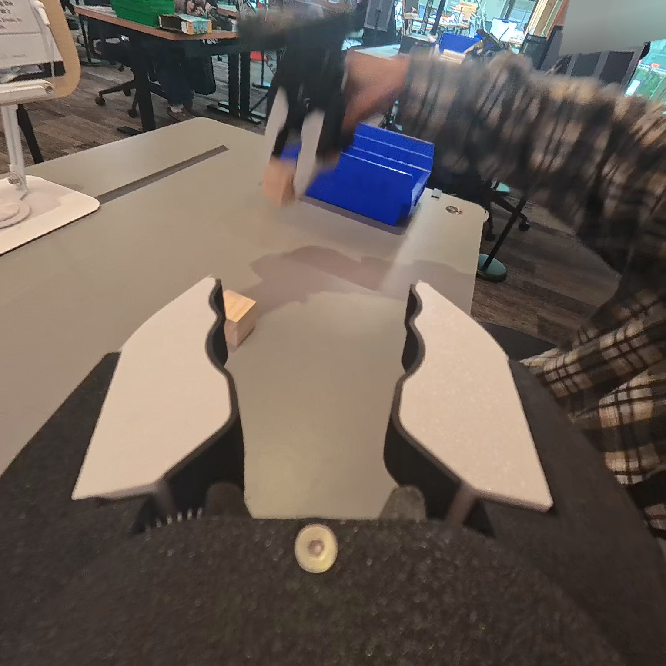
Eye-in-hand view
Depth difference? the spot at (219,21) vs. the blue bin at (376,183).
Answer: 155.4 cm
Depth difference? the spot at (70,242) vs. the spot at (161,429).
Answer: 37.8 cm
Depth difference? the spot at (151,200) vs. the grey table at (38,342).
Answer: 21.3 cm
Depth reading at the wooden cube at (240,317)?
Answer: 36.3 cm
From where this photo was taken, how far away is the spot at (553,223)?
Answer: 265.2 cm
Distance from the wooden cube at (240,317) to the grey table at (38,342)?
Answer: 20.0 cm
